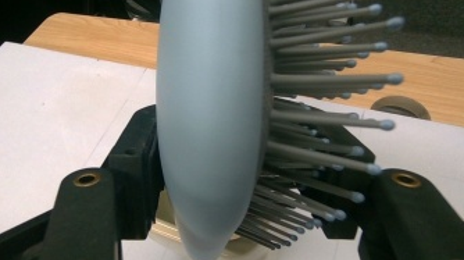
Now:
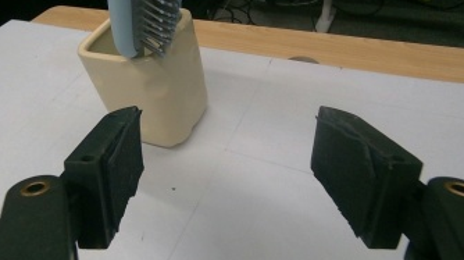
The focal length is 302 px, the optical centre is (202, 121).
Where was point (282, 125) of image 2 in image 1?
hidden
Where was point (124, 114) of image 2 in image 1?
on the gripper
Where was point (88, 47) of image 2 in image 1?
hidden
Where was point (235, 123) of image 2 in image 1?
hidden
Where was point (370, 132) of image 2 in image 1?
on the gripper
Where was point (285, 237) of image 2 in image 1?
out of view
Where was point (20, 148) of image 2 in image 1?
out of view
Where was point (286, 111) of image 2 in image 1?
hidden
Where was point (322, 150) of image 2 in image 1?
on the gripper
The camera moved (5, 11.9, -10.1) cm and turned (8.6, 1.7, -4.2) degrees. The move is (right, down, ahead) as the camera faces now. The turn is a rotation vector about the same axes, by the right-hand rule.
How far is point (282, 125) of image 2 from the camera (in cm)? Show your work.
Same point in image 1: hidden, so can't triangulate
Depth ≈ 29.5 cm
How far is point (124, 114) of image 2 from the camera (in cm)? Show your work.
Same point in image 1: it moves with the camera, so can't triangulate
Depth ≈ 9.8 cm
